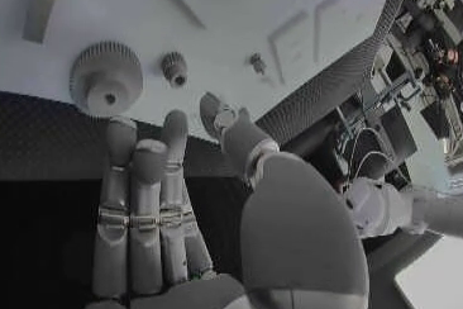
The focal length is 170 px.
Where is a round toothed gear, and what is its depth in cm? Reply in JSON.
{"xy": [106, 80], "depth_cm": 10.0}
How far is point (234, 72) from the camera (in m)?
0.193
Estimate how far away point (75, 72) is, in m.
0.088
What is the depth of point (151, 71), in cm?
13.9
